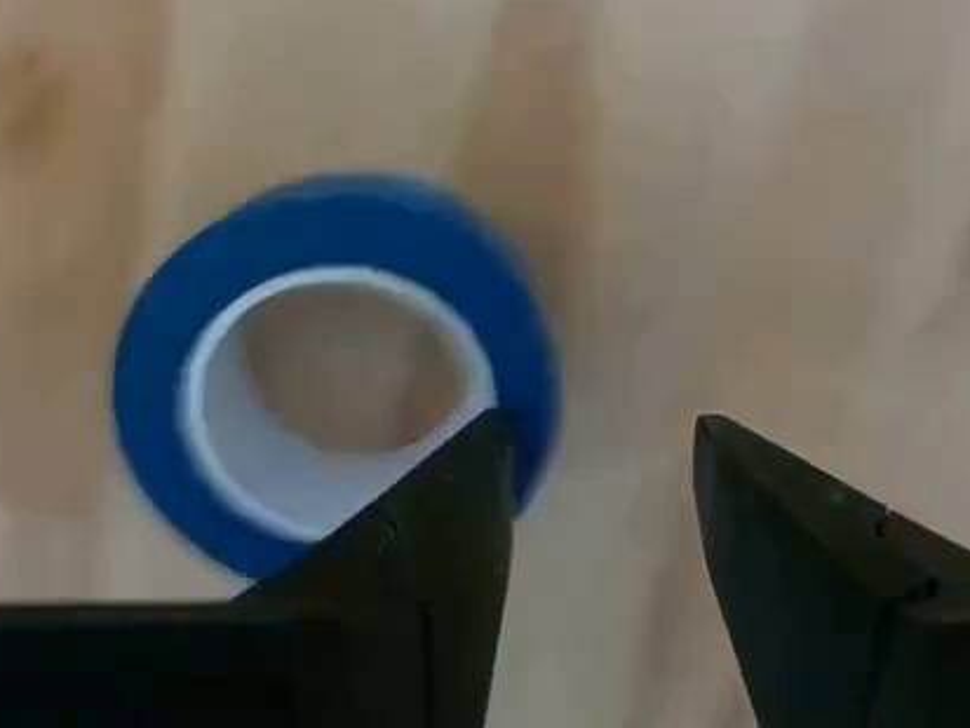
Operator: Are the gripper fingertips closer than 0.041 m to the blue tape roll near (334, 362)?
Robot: no
